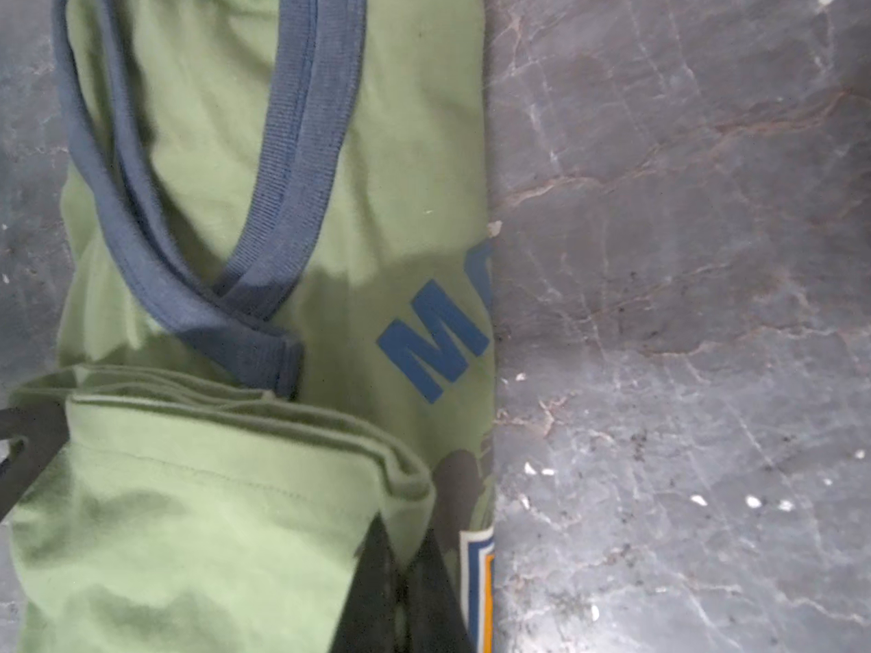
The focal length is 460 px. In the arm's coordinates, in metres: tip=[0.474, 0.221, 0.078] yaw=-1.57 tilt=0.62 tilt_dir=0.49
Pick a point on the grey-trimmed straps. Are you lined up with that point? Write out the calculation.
Grey-trimmed straps: pixel (325, 45)
Going straight down, the gripper lands at: (459, 459)
Offset right in the image: about -0.043 m
Offset up in the image: about 0.130 m
Image right, in the arm's axes = (cos(yaw), sin(yaw)) = (cos(-1.57), sin(-1.57)) = (0.001, -1.000)
Image up, in the arm's axes = (-sin(yaw), cos(yaw)) = (1.000, 0.001)
Move = offset right * image right + offset up * image up = -0.043 * (0.001, -1.000) + 0.130 * (1.000, 0.001) = (0.130, 0.043) m
Target = tip + move = (0.474, 0.221) + (0.130, 0.043) = (0.604, 0.264) m
Length of the move = sqrt(0.130^2 + 0.043^2) = 0.137 m
Lined up (within 0.02 m)? 0.137 >= 0.02, so no
